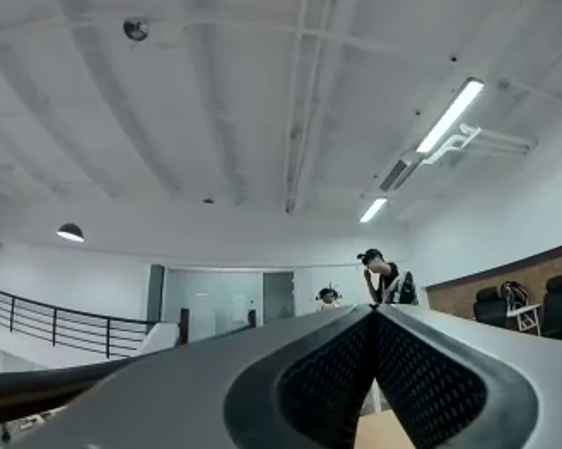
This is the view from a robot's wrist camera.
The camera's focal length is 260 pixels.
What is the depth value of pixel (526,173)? It's roughly 85.1 inches from the lens.
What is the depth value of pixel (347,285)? It's roughly 210.1 inches from the lens.
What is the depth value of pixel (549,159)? It's roughly 71.0 inches from the lens.
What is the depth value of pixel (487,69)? It's roughly 59.0 inches from the lens.
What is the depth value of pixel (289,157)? It's roughly 153.8 inches from the lens.
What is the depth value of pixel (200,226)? It's roughly 218.7 inches from the lens.
